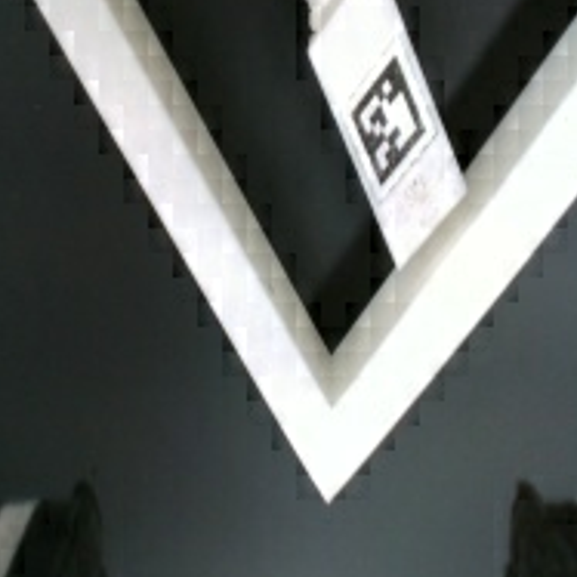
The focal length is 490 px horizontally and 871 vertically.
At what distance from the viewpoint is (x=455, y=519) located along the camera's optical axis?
247mm

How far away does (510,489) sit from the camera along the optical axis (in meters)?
0.241

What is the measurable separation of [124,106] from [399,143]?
105 millimetres

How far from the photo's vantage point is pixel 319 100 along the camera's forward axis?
0.210 m

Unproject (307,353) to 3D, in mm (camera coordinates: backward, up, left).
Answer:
(-208, -16, -8)

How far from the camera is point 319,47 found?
177 mm

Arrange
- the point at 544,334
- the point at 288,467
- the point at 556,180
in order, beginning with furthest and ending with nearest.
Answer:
the point at 288,467 > the point at 544,334 > the point at 556,180

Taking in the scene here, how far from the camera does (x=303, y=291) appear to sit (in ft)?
0.750

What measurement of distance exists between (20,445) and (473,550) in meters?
0.238

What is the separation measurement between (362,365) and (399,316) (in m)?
0.019

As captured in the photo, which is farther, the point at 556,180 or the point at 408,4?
the point at 408,4

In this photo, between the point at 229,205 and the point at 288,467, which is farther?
the point at 288,467

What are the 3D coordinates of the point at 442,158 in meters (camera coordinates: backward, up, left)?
(-0.181, 0.027, -0.057)

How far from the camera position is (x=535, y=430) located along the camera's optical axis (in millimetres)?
234

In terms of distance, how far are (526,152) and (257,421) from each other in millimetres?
137

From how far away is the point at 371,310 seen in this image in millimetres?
220

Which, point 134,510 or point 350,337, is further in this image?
point 134,510

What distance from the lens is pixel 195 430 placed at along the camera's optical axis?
0.814 feet

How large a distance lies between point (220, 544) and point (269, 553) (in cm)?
2.7

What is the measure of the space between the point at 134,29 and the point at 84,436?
0.127 metres

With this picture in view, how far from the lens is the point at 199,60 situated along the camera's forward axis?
21.1cm

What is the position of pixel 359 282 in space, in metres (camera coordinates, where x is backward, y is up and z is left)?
(-0.226, 0.002, -0.033)

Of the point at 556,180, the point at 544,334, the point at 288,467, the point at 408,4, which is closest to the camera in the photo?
the point at 556,180
